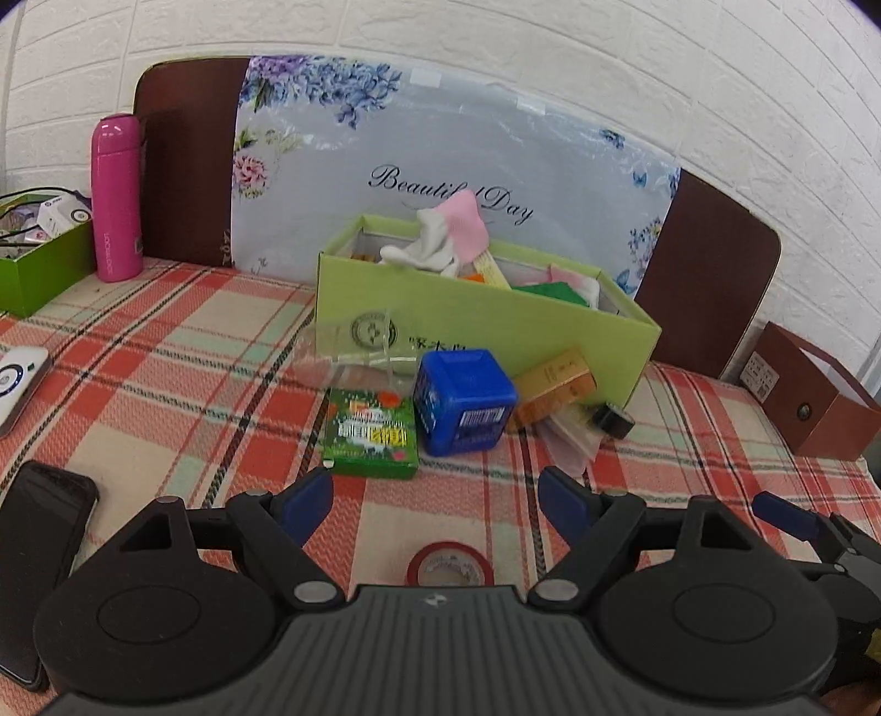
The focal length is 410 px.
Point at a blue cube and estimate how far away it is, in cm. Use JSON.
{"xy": [463, 396], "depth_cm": 25.5}
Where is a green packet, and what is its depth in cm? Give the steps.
Position in the image: (368, 428)
Edge pixels: (325, 430), (416, 437)
Size in pixels = √((416 - 325)² + (437 - 430)²) = 91 px
Actual size ≈ 6.0 cm
Distance from the camera = focal length × actual size / size in pixels = 410 × 6.0 / 91 = 27.0 cm
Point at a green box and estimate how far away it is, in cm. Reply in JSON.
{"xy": [435, 312], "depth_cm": 29.9}
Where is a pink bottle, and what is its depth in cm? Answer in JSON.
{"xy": [108, 222], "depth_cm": 32.9}
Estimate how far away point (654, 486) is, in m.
0.306
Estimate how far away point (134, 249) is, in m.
0.373
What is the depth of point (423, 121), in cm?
34.9
